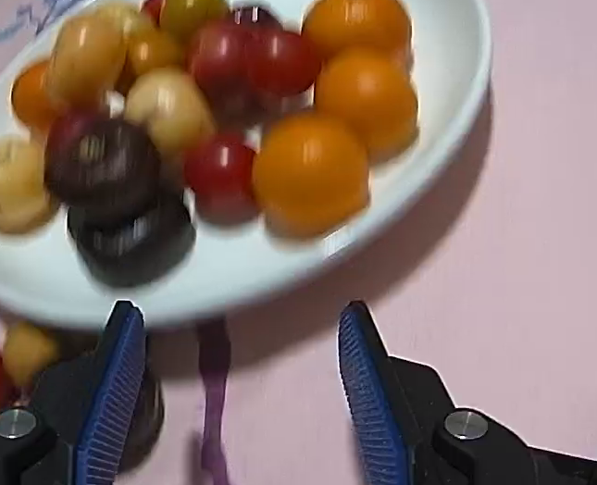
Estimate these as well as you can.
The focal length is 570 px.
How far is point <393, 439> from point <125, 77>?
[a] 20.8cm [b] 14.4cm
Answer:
[a]
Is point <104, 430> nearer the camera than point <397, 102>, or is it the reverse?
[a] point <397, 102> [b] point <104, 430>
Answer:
[b]
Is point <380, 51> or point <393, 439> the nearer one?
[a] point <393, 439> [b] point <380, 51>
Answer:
[a]
